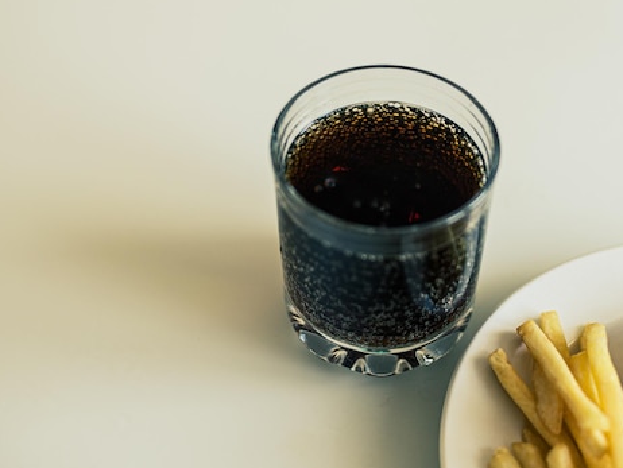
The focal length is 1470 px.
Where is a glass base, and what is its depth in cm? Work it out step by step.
Position in the image: (376, 356)
Edges: (300, 339), (448, 351)
Size in the image = √((448 − 300)² + (351 − 339)²) = 148 px
Actual size ≈ 5.9 cm
Distance from the camera = focal length × actual size ÷ size in the image = 1470 × 5.9 ÷ 148 = 58.6 cm
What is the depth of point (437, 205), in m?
0.553
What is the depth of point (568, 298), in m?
0.583
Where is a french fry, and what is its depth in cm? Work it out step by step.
Position in the image: (565, 383)
Edges: (523, 323), (604, 444)
Size in the image = √((604 − 523)² + (444 − 323)²) = 146 px
Actual size ≈ 5.2 cm
Distance from the camera = focal length × actual size ÷ size in the image = 1470 × 5.2 ÷ 146 = 52.4 cm
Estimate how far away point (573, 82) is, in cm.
70.7
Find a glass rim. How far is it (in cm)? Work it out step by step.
Position in the image: (383, 228)
Edges: (270, 153), (496, 169)
Size in the image = √((496 − 270)² + (169 − 153)²) = 227 px
Actual size ≈ 8.0 cm
Distance from the camera = focal length × actual size ÷ size in the image = 1470 × 8.0 ÷ 227 = 51.8 cm
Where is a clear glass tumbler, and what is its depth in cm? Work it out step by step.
Position in the image: (382, 213)
Edges: (376, 375), (387, 68)
Size in the image = √((387 − 376)² + (375 − 68)²) = 307 px
Actual size ≈ 11.6 cm
Distance from the camera = focal length × actual size ÷ size in the image = 1470 × 11.6 ÷ 307 = 55.5 cm
